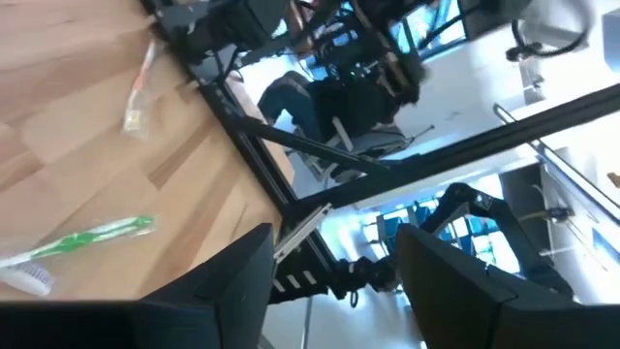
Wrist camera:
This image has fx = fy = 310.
Operator: How far do I need to slide sideways to line up with the green toothbrush near 79,239 in cm? Format: JSON Count right as positive.
Robot: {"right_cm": -21.3}
Operator: how far ahead of the gripper tips is the green toothbrush near 79,239 along its axis
I need it in cm. Format: JSON
Robot: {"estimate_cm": 13.8}
Operator: Vertical offset of the green toothbrush near 79,239 w.r.t. gripper axis, tool frame. I need it in cm. Format: JSON Positive means down.
Robot: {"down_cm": 8.8}
